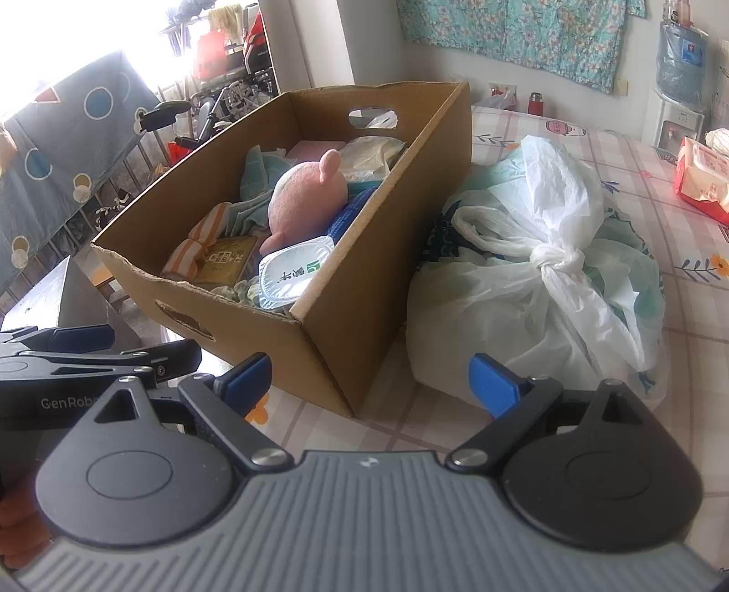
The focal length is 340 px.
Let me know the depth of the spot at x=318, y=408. 24.2 cm
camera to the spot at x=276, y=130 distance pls 50.7 cm
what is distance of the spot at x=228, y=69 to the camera 186.3 cm
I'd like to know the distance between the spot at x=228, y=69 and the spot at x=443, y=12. 147.5 cm
